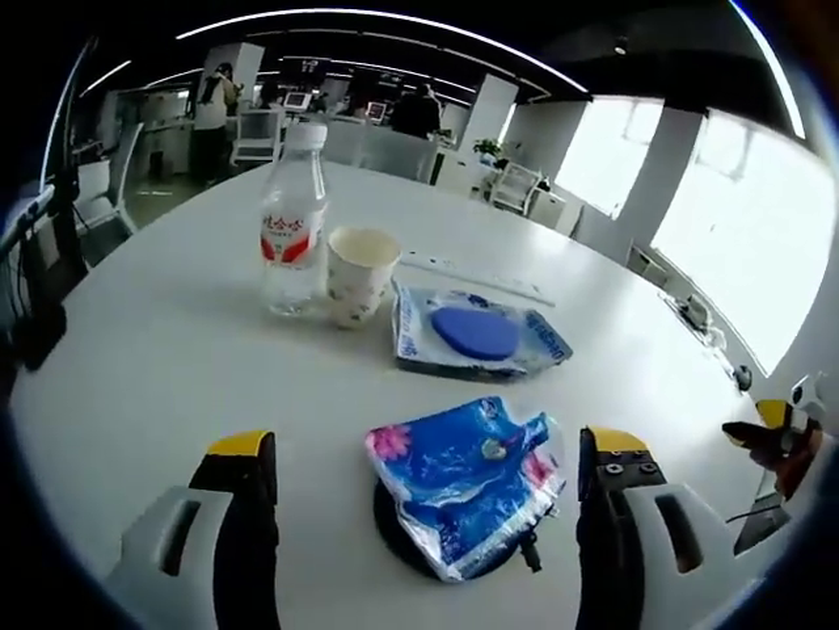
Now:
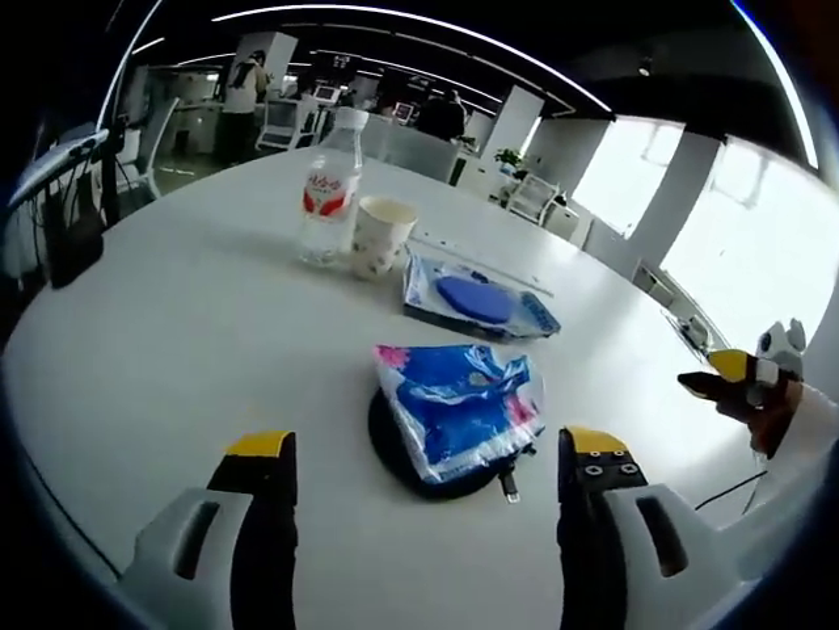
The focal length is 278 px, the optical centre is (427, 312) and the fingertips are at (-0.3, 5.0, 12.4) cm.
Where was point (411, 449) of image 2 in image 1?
[424, 551]
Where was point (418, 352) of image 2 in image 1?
[420, 426]
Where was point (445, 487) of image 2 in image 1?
[465, 580]
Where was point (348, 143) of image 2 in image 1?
[307, 169]
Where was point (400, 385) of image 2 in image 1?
[408, 500]
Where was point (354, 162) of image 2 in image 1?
[315, 192]
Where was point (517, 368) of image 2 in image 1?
[534, 429]
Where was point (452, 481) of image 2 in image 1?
[473, 574]
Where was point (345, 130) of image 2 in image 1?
[302, 153]
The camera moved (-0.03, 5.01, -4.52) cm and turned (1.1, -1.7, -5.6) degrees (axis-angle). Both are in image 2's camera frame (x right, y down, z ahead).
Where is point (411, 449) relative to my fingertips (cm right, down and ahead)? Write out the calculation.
In image 1: (424, 551)
Lens distortion: too large to triangulate
Estimated depth ≈ 15.2 cm
Right of the camera ≈ -1.0 cm
Down from the camera ≈ 8.2 cm
Offset = (right, down, depth) - fingertips = (-1.0, 8.2, 15.2) - (-0.3, 5.0, 12.4) = (-0.7, 3.2, 2.8) cm
Between the fingers? no
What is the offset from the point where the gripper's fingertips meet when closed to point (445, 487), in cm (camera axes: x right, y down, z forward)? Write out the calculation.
In image 1: (465, 580)
Lens distortion: too large to triangulate
Estimated depth ≈ 15.4 cm
Right of the camera ≈ 1.2 cm
Down from the camera ≈ 11.4 cm
Offset = (right, down, depth) - fingertips = (1.2, 11.4, 15.4) - (-0.3, 5.0, 12.4) = (1.5, 6.4, 3.0) cm
Between the fingers? no
